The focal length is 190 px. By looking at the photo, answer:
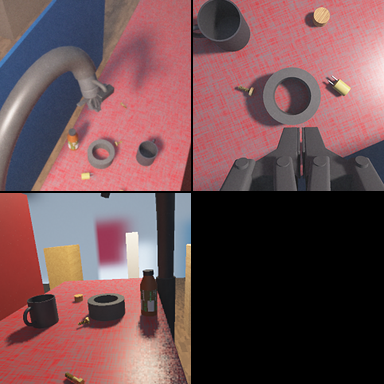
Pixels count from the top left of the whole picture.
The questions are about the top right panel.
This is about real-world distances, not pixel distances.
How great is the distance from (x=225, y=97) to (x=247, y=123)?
74mm

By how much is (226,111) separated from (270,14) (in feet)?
0.780

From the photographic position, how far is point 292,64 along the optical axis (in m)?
0.429

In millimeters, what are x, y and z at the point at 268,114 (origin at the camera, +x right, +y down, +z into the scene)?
(-44, 43, 428)

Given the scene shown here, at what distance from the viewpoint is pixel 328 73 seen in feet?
1.406

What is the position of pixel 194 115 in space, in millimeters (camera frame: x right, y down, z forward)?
(-205, 43, 428)

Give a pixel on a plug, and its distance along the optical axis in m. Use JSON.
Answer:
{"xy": [340, 87], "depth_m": 0.406}

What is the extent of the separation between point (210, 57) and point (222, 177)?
0.868 feet

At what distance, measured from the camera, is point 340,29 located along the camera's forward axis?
0.430 metres

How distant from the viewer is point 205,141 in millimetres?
427

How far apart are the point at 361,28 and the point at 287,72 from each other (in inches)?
8.09

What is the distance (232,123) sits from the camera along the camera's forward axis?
42.8 cm

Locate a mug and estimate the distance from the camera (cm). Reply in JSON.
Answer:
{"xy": [221, 24], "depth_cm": 42.6}

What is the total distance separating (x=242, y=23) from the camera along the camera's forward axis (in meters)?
0.355

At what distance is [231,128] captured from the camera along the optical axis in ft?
1.402

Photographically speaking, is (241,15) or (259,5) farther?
(259,5)

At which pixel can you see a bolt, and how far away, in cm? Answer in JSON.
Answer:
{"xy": [247, 90], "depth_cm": 41.5}

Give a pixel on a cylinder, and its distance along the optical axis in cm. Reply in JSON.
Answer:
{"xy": [321, 17], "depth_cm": 40.9}

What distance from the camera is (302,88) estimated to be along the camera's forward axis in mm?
428
